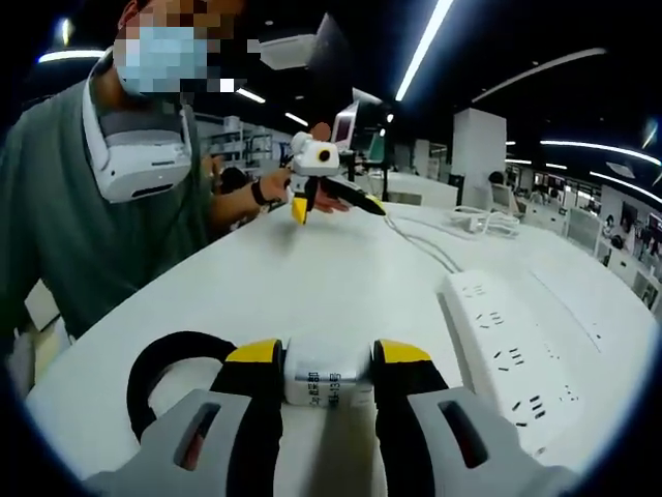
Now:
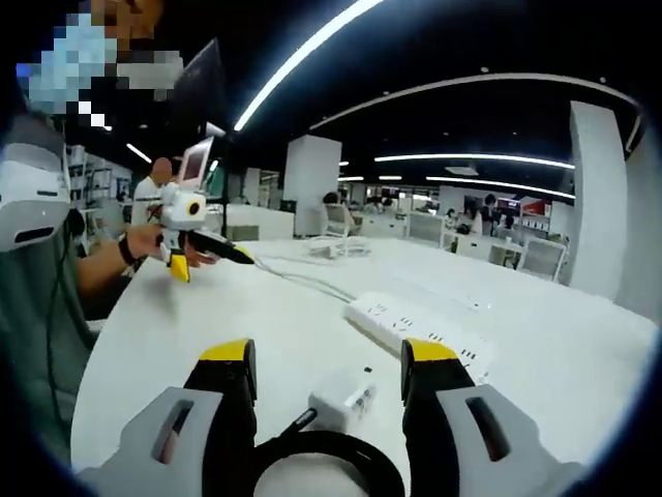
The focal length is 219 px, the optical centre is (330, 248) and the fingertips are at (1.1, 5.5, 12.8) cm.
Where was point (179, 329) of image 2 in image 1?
[286, 264]
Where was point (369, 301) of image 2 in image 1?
[471, 278]
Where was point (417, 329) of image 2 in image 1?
[501, 334]
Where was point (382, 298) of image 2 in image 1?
[488, 280]
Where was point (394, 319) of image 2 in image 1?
[483, 310]
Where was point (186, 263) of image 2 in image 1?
[308, 206]
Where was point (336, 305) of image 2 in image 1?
[438, 274]
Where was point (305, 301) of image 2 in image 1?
[411, 263]
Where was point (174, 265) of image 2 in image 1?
[293, 206]
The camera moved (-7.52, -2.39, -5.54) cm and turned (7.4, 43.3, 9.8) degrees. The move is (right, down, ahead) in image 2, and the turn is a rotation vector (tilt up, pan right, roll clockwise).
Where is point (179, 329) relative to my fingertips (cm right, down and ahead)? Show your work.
In image 1: (286, 264)
Lens distortion: too large to triangulate
Estimated depth ≈ 21.8 cm
Right of the camera ≈ -19.4 cm
Down from the camera ≈ 10.4 cm
From the fingertips = (right, down, depth) - fingertips = (-19.4, 10.4, 21.8) - (1.1, 5.5, 12.8) = (-20.5, 4.9, 9.0) cm
Would closing now pinch that exact spot? no
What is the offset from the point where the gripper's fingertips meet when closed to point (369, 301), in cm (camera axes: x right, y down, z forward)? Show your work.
In image 1: (471, 278)
Lens distortion: too large to triangulate
Estimated depth ≈ 31.2 cm
Right of the camera ≈ 5.8 cm
Down from the camera ≈ 7.8 cm
From the fingertips = (right, down, depth) - fingertips = (5.8, 7.8, 31.2) - (1.1, 5.5, 12.8) = (4.7, 2.3, 18.4) cm
Would closing now pinch that exact spot? no
